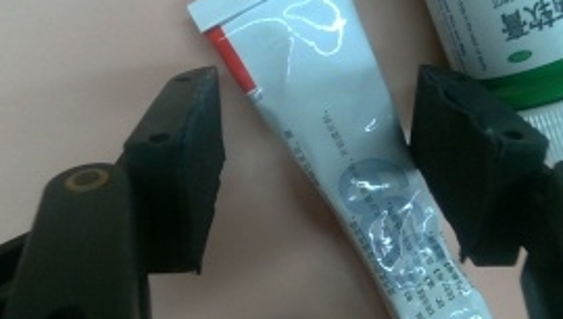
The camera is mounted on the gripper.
Seen from the camera, the white tube at (343,194) lies at a depth of 0.10 metres.
Of the two, the point at (466,136) and the point at (163,76), the farther is the point at (163,76).
The point at (292,263) is at a depth of 0.12 metres.
The camera is separated from the point at (468,109) by 0.08 metres.
